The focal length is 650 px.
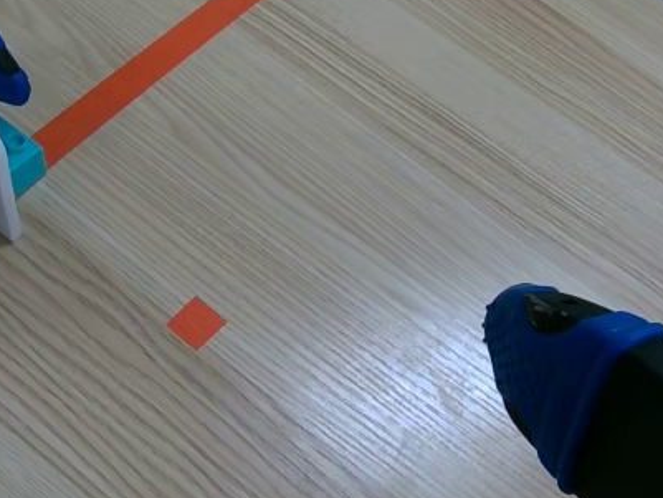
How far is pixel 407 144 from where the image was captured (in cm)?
37.7

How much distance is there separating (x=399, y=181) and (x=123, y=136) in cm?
15.0

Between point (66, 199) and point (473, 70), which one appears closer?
point (66, 199)

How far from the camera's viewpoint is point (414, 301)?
0.332m

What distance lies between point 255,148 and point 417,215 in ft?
0.311

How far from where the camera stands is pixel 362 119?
1.241 ft

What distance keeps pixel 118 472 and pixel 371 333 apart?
0.438 feet

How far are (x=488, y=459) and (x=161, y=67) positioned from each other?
26.9cm

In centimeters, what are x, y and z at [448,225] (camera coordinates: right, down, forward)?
(6.3, -1.2, 35.8)

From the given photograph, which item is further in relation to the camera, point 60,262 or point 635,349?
point 60,262

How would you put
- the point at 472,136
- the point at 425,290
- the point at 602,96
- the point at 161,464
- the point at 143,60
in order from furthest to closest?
the point at 602,96 > the point at 472,136 > the point at 143,60 > the point at 425,290 > the point at 161,464

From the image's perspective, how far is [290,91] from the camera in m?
0.375

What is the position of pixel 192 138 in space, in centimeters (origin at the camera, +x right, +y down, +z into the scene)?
(-7.5, -5.9, 34.6)

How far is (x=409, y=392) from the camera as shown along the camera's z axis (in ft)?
1.014

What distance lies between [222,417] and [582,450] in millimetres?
212

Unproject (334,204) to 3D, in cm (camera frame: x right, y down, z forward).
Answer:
(0.1, -2.3, 34.7)

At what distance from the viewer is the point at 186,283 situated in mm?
307

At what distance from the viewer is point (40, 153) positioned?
29.7cm

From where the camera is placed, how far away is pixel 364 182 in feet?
1.174

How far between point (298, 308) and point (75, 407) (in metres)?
0.112

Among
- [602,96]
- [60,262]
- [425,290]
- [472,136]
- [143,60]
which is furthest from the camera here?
[602,96]

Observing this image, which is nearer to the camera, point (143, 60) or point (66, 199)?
point (66, 199)

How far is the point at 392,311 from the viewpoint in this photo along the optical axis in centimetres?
32.6
